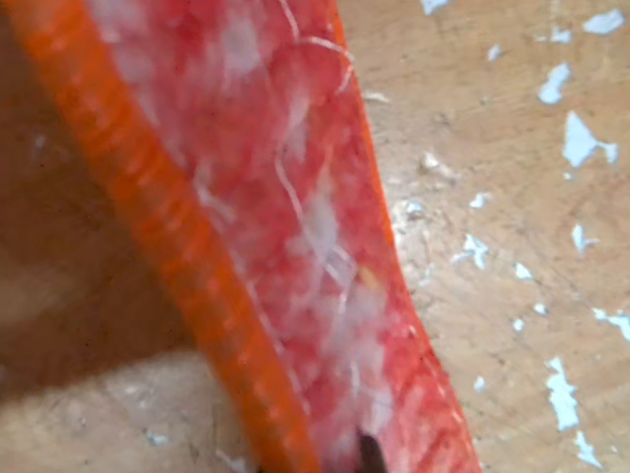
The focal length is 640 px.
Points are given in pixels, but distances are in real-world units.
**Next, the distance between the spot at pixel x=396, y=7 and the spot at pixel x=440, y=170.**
1.3 inches

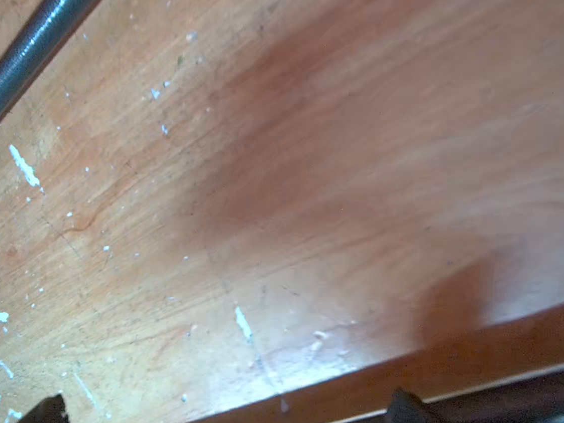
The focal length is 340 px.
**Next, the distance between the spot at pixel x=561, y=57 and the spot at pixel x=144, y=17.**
5.4 inches

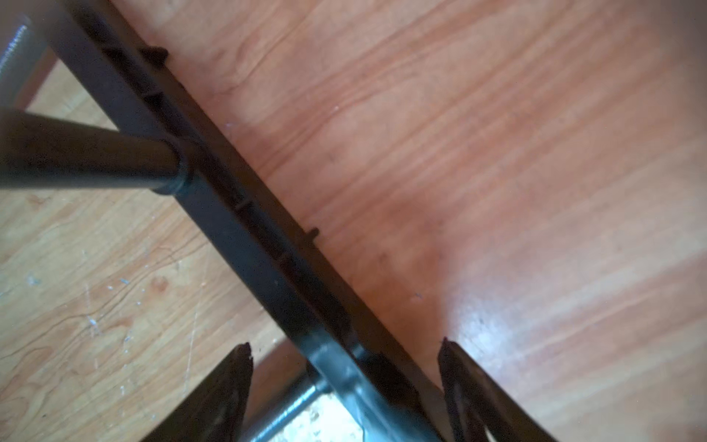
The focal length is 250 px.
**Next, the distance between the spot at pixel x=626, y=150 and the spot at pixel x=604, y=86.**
0.9 inches

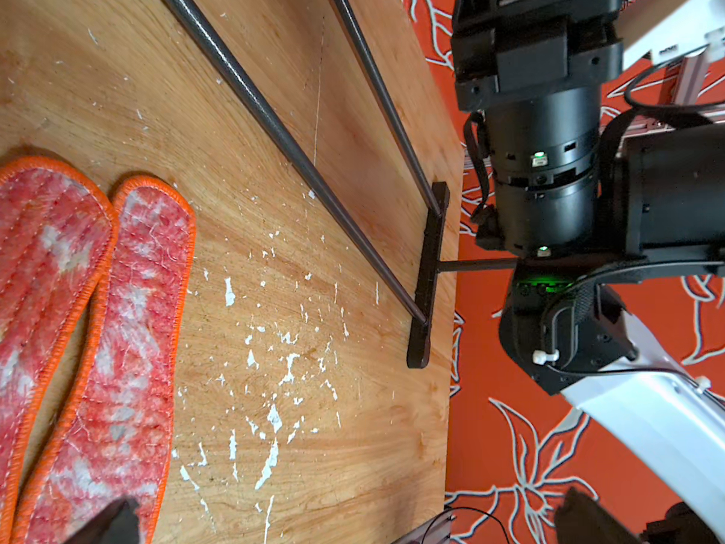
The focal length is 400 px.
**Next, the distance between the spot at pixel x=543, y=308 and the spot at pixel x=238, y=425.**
8.7 inches

